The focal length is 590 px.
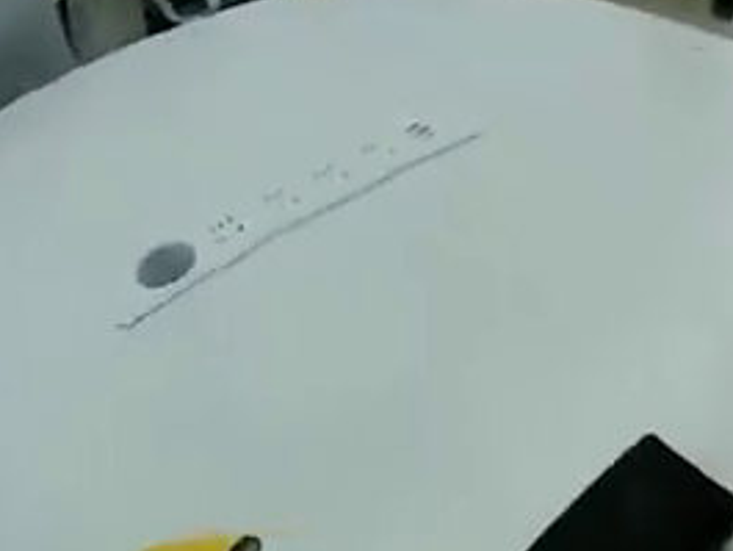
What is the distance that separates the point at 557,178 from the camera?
0.373 meters

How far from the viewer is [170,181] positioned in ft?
1.439

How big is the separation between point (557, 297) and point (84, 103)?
603 millimetres

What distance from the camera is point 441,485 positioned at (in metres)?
0.219

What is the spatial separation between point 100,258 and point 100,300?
4.5cm

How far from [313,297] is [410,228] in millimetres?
76

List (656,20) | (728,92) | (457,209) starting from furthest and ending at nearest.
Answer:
(656,20) → (728,92) → (457,209)

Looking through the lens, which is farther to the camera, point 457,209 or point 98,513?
point 457,209

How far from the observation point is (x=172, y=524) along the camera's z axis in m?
0.223

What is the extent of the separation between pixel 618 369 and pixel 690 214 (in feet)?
0.473

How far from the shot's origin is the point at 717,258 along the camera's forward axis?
29.0cm

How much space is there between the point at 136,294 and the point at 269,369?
116 millimetres

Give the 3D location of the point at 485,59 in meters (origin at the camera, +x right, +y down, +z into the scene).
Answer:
(0.112, -0.221, 0.563)

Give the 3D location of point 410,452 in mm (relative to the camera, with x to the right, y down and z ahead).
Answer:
(16, 72, 234)

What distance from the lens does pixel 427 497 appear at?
0.217 metres

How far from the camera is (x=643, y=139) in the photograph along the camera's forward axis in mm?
403

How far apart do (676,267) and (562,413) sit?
0.404 feet

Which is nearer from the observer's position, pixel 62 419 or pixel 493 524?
pixel 493 524

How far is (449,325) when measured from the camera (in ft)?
0.932

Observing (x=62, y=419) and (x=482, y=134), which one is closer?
(x=62, y=419)

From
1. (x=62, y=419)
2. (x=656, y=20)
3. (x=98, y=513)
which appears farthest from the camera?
(x=656, y=20)

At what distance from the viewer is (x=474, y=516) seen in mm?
206

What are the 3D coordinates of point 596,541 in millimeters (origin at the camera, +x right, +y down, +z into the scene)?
(69, 87, 164)
